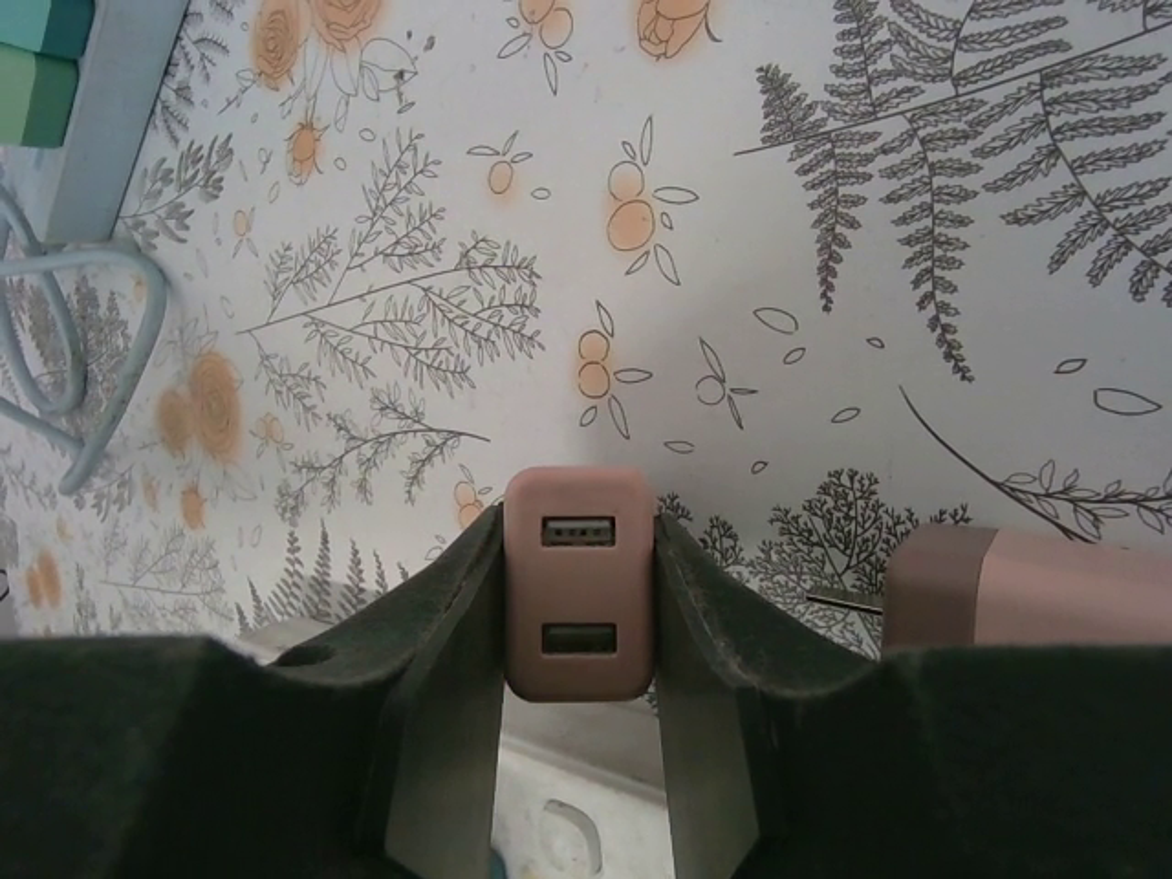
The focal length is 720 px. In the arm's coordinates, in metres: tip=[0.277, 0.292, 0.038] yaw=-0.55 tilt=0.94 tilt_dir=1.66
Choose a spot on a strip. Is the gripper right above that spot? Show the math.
Strip: pixel (590, 837)
Going straight down, the gripper lands at: (654, 504)
Gap right in the image ≈ 0.005 m, after correcting for the viewing angle (in raw pixels, the point is left of the landing spot)
Gap up in the image ≈ -0.068 m
Image right, in the arm's axes = (cos(yaw), sin(yaw)) = (cos(-0.55), sin(-0.55)) = (0.853, -0.523)
Image up, in the arm's axes = (-sin(yaw), cos(yaw)) = (0.523, 0.853)
Move = gap right × image right + gap up × image up = 0.005 × (0.853, -0.523) + (-0.068) × (0.523, 0.853) = (-0.031, -0.061) m
Target = tip + move = (0.277, 0.292) + (-0.031, -0.061) = (0.246, 0.231) m
Length of the move = √((-0.031)² + (-0.061)²) = 0.068 m
Lined up (within 0.02 m)? 0.068 ≥ 0.02, so no
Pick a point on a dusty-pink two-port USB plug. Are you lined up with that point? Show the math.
Dusty-pink two-port USB plug: pixel (577, 583)
Going straight down, the gripper lands at: (654, 504)
Gap right in the image ≈ 0.019 m, after correcting for the viewing angle (in raw pixels, the point is left of the landing spot)
Gap up in the image ≈ -0.002 m
Image right, in the arm's axes = (cos(yaw), sin(yaw)) = (cos(-0.55), sin(-0.55)) = (0.853, -0.523)
Image up, in the arm's axes = (-sin(yaw), cos(yaw)) = (0.523, 0.853)
Move = gap right × image right + gap up × image up = 0.019 × (0.853, -0.523) + (-0.002) × (0.523, 0.853) = (0.015, -0.012) m
Target = tip + move = (0.277, 0.292) + (0.015, -0.012) = (0.292, 0.280) m
Length of the move = √(0.015² + (-0.012)²) = 0.019 m
Lined up (within 0.02 m)? 0.019 < 0.02, so yes
